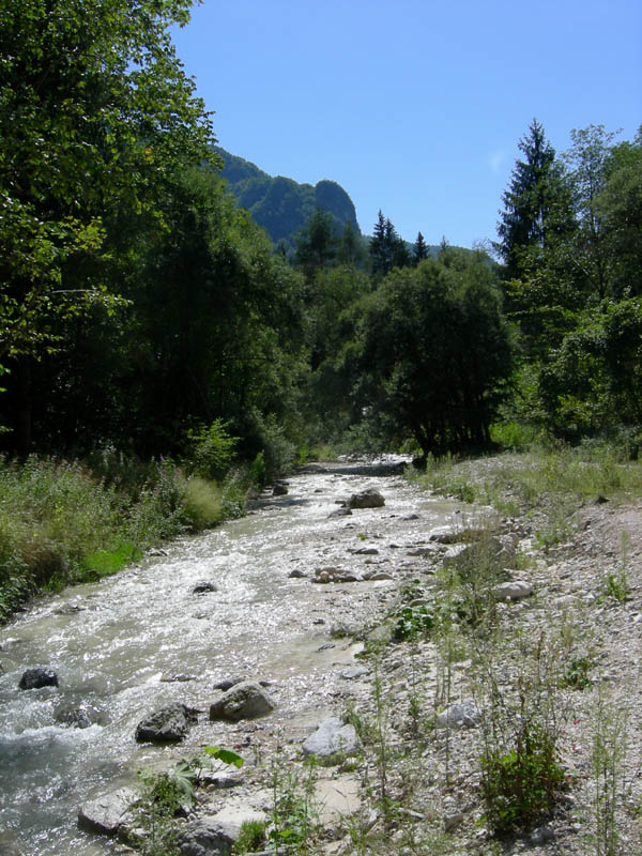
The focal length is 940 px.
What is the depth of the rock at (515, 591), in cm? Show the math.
Edges: (493, 594), (533, 589)
True size ≈ 34.4 cm
Size in pixels = sqrt((533 - 493)^2 + (594 - 589)^2) = 40 px
Distance from the camera = focal length * true size / size in pixels = 940 * 34.4 / 40 = 808.4 cm
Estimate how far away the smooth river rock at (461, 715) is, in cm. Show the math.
Edges: (436, 717), (481, 714)
True size ≈ 22.9 cm
Size in pixels = sqrt((481 - 436)^2 + (717 - 714)^2) = 45 px
Distance from the camera = focal length * true size / size in pixels = 940 * 22.9 / 45 = 478.4 cm
